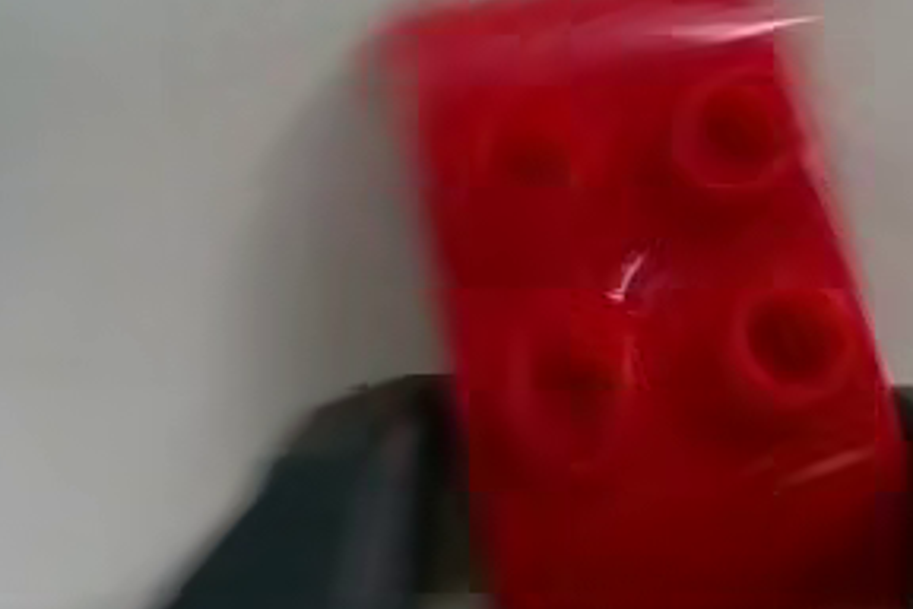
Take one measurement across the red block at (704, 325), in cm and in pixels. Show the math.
Actual size ~ 3.0 cm
Edges: (453, 372), (861, 297)
Size in the image = sqrt((861 - 453)**2 + (372 - 297)**2) = 415 px
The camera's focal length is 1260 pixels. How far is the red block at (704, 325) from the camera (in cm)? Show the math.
Distance = focal length * actual size / size in the image = 1260 * 3.0 / 415 = 9.1 cm
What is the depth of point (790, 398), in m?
0.09
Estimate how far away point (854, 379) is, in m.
0.09
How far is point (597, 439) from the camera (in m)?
0.09
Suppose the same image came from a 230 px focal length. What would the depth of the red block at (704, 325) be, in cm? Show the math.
Distance = focal length * actual size / size in the image = 230 * 3.0 / 415 = 1.7 cm
